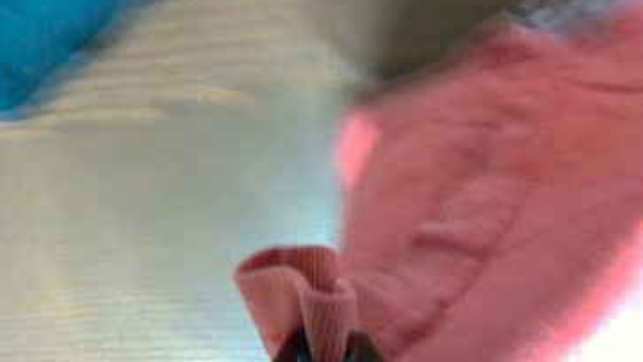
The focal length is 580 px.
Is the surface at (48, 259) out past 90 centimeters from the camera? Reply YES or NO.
NO
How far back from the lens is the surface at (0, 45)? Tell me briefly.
Close to 24.9 centimeters.
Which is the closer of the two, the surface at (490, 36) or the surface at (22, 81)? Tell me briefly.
the surface at (22, 81)
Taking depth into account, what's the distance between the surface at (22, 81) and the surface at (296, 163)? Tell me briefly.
I'd say 15.8 centimeters.
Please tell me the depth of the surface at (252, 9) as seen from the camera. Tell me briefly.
Around 35.0 centimeters.
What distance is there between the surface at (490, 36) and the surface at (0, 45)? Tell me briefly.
About 25.2 centimeters, straight-line.
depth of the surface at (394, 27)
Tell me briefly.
The camera is 33.8 centimeters from the surface at (394, 27).
